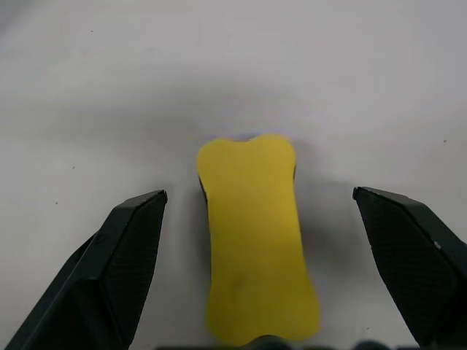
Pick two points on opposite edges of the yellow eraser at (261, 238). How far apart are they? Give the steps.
True size ≈ 3.0 cm
Endpoints: (211, 243), (300, 235)
Apparent size = √((300 − 211)² + (243 − 235)²) = 89 px
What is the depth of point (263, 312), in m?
0.086
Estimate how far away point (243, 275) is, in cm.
9.0
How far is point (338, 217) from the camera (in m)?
0.118
